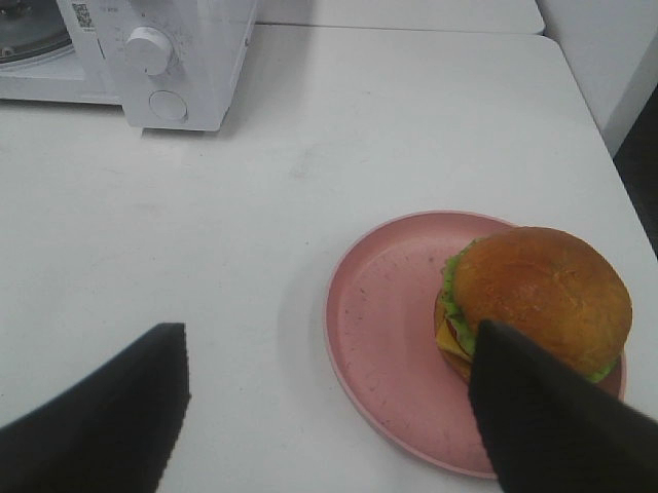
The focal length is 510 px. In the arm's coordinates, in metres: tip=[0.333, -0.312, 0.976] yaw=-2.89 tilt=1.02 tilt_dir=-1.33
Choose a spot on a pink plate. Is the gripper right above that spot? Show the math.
Pink plate: at (380, 318)
Where the gripper would land: below the image
Gap right in the image ~ 0.051 m
Gap up in the image ~ 0.135 m
Image right, in the arm's axes = (cos(yaw), sin(yaw)) = (cos(-2.89), sin(-2.89)) = (-0.969, -0.249)
Image up, in the arm's axes = (-sin(yaw), cos(yaw)) = (0.249, -0.969)
Move = gap right * image right + gap up * image up = 0.051 * (-0.969, -0.249) + 0.135 * (0.249, -0.969) = (-0.016, -0.144) m
Target = tip + move = (0.333, -0.312) + (-0.016, -0.144) = (0.317, -0.456) m
Length of the move = sqrt((-0.016)**2 + (-0.144)**2) = 0.145 m
Lined up (within 0.02 m)? 0.145 >= 0.02, so no
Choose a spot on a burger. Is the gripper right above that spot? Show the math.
Burger: at (541, 294)
Where the gripper would land: below the image
Gap right in the image ~ 0.129 m
Gap up in the image ~ 0.099 m
Image right, in the arm's axes = (cos(yaw), sin(yaw)) = (cos(-2.89), sin(-2.89)) = (-0.969, -0.249)
Image up, in the arm's axes = (-sin(yaw), cos(yaw)) = (0.249, -0.969)
Move = gap right * image right + gap up * image up = 0.129 * (-0.969, -0.249) + 0.099 * (0.249, -0.969) = (-0.100, -0.128) m
Target = tip + move = (0.333, -0.312) + (-0.100, -0.128) = (0.233, -0.440) m
Length of the move = sqrt((-0.100)**2 + (-0.128)**2) = 0.162 m
Lined up (within 0.02 m)? 0.162 >= 0.02, so no
